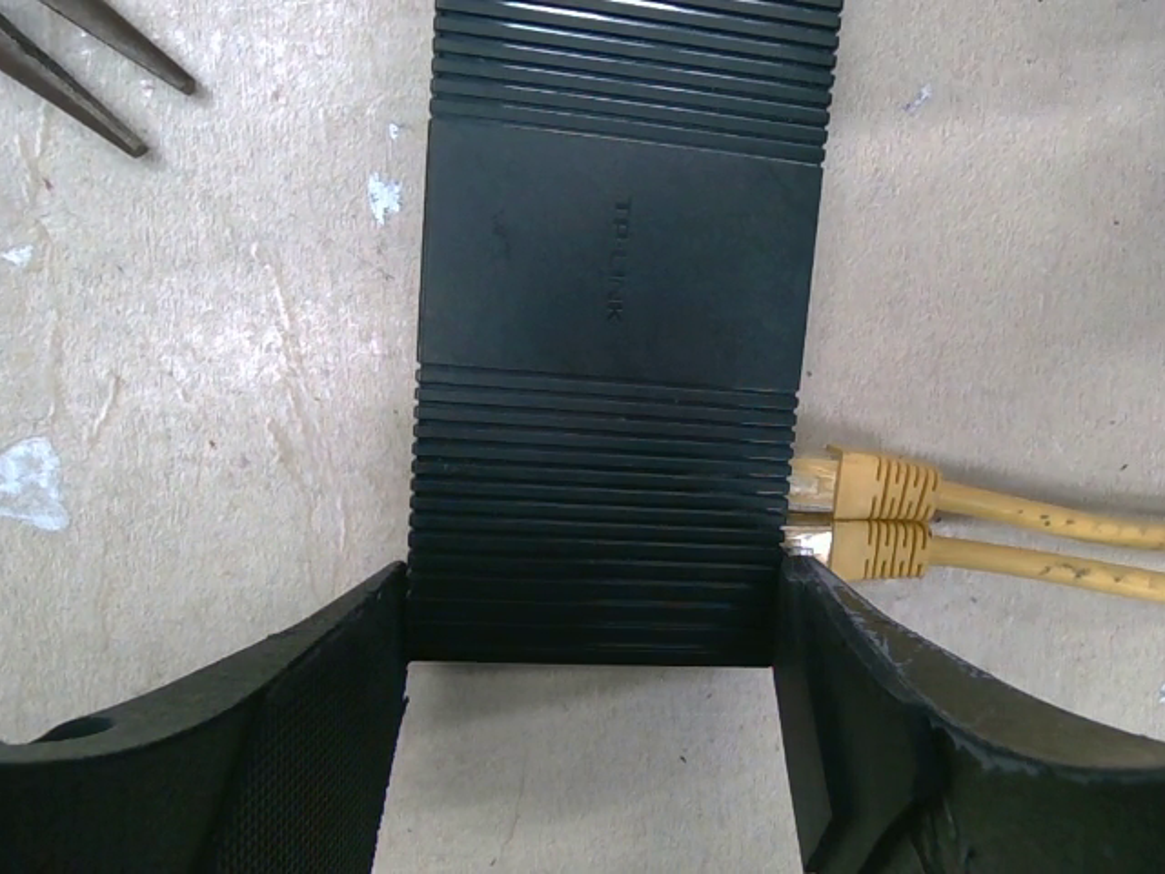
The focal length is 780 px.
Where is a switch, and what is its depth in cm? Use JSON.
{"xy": [619, 365], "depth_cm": 12.9}
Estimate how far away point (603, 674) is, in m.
0.165
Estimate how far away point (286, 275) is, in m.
0.144
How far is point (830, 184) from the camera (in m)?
0.157
